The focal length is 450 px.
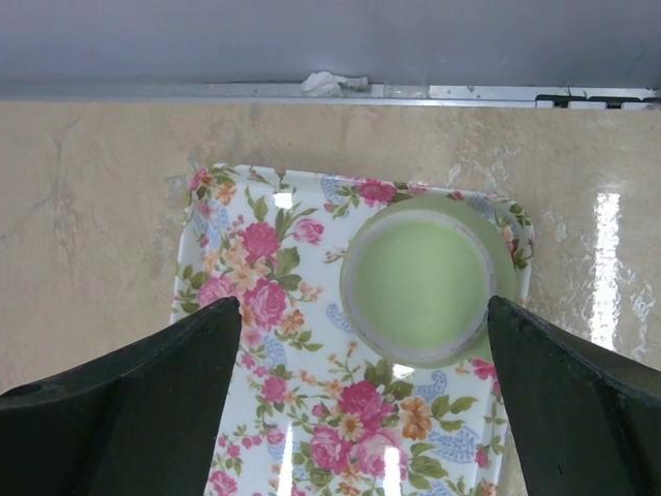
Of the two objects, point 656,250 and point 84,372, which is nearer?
point 84,372

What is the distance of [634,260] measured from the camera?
0.231 metres

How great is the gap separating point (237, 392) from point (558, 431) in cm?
24.1

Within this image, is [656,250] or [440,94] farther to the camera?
[440,94]

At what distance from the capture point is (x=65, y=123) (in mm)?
343

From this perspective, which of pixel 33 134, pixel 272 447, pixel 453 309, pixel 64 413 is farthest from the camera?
pixel 33 134

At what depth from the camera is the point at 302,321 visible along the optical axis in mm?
283

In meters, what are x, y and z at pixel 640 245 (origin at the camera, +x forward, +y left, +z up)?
(0.231, -0.170, 0.001)

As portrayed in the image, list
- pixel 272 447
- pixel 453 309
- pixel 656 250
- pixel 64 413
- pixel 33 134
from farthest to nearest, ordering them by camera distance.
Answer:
pixel 33 134
pixel 272 447
pixel 656 250
pixel 453 309
pixel 64 413

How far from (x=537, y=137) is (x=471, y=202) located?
54 millimetres

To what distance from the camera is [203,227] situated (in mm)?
302

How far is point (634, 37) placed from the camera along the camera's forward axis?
0.224m

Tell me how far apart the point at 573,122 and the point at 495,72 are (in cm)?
6.5

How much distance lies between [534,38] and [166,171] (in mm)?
245

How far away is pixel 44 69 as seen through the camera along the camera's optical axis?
0.361 meters

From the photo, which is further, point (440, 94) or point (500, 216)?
point (440, 94)

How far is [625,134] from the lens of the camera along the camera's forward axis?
0.234 metres

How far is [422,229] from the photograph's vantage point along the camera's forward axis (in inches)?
6.29

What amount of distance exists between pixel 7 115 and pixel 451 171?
335 millimetres

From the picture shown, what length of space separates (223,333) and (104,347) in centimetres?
24.1

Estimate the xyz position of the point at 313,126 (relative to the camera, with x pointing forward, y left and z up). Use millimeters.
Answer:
(286, 10, 77)

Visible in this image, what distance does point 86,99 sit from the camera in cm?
34.7

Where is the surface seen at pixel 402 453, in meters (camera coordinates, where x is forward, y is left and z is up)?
(0.264, -0.043, -0.123)
